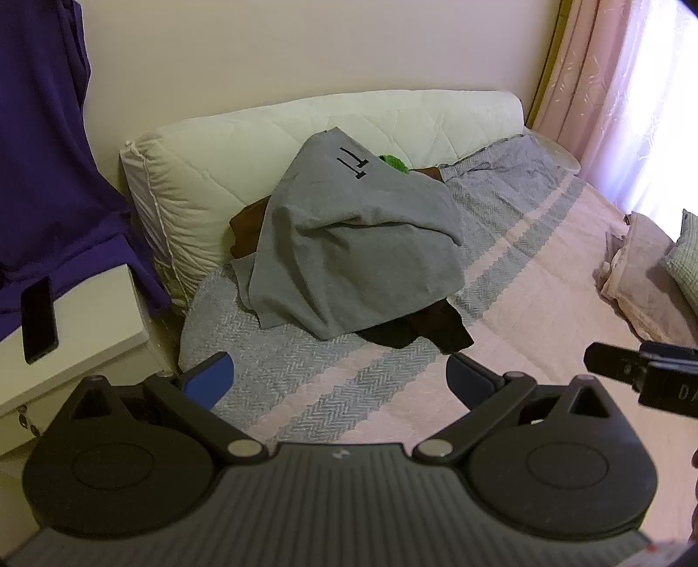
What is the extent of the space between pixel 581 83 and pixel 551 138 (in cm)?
41.6

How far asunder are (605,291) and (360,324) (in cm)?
72.6

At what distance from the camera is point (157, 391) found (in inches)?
3.23

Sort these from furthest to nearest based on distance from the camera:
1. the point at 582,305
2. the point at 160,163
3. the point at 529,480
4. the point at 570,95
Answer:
the point at 570,95 > the point at 582,305 > the point at 160,163 > the point at 529,480

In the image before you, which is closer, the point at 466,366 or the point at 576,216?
the point at 466,366

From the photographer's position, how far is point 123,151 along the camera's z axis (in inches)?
19.83

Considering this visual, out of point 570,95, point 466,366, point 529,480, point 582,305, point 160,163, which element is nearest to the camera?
point 529,480

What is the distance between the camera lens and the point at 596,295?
0.74 m

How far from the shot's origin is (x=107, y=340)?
0.38m

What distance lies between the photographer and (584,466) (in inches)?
1.87

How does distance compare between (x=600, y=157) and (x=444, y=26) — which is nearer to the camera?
(x=444, y=26)

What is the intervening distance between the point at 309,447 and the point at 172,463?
1.15 inches

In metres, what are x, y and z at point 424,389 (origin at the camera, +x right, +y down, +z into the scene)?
(0.128, 0.168, 0.517)

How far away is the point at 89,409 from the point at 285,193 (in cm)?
54.5

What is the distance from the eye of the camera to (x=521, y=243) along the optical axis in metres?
0.81

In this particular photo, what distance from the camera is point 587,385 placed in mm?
76

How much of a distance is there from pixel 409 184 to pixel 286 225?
0.25m

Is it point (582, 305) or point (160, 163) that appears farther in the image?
point (582, 305)

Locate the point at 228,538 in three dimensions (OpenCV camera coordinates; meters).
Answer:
(-0.018, 0.039, 0.038)

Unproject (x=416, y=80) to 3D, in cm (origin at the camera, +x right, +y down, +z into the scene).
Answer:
(22.2, -65.1, 88.2)

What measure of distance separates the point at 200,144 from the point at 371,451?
59.0 centimetres

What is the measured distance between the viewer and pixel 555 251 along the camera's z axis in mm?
817

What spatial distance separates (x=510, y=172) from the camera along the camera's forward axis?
3.406 ft
